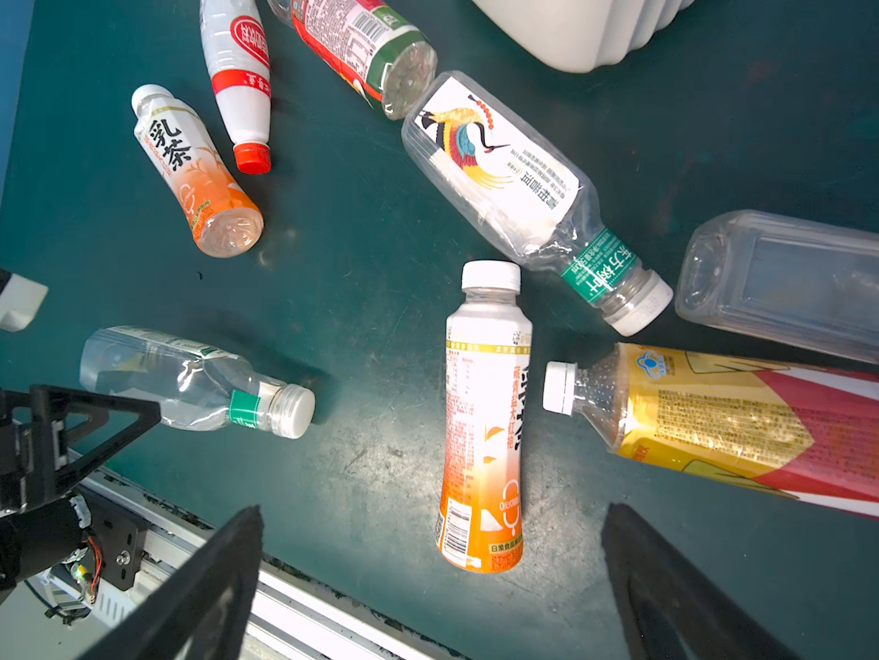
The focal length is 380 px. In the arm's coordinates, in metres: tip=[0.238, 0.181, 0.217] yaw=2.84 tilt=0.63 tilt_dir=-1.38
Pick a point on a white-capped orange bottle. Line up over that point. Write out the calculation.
White-capped orange bottle: at (171, 132)
Going straight down, the gripper lands at: (502, 414)
Error right in the image: about -0.297 m
Error up in the image: about 0.225 m
Image right, in the arm's axes = (cos(yaw), sin(yaw)) = (cos(2.84), sin(2.84)) = (-0.955, 0.297)
Image up, in the arm's axes = (-sin(yaw), cos(yaw)) = (-0.297, -0.955)
Move = error right * image right + error up * image up = -0.297 * (-0.955, 0.297) + 0.225 * (-0.297, -0.955) = (0.217, -0.303) m
New position = tip + move = (0.238, 0.181) + (0.217, -0.303) = (0.455, -0.122) m
Length of the move = sqrt(0.217^2 + (-0.303)^2) = 0.373 m
Lined up to begin with (within 0.02 m)? 0.373 >= 0.02, so no
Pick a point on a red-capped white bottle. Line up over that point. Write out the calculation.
Red-capped white bottle: at (230, 26)
Going straight down, the gripper lands at: (502, 414)
Error right in the image: about -0.228 m
Error up in the image: about 0.301 m
Image right, in the arm's axes = (cos(yaw), sin(yaw)) = (cos(2.84), sin(2.84)) = (-0.955, 0.297)
Image up, in the arm's axes = (-sin(yaw), cos(yaw)) = (-0.297, -0.955)
Move = error right * image right + error up * image up = -0.228 * (-0.955, 0.297) + 0.301 * (-0.297, -0.955) = (0.128, -0.355) m
New position = tip + move = (0.238, 0.181) + (0.128, -0.355) = (0.366, -0.174) m
Length of the move = sqrt(0.128^2 + (-0.355)^2) = 0.377 m
Lined up to begin with (within 0.02 m)? 0.377 >= 0.02, so no
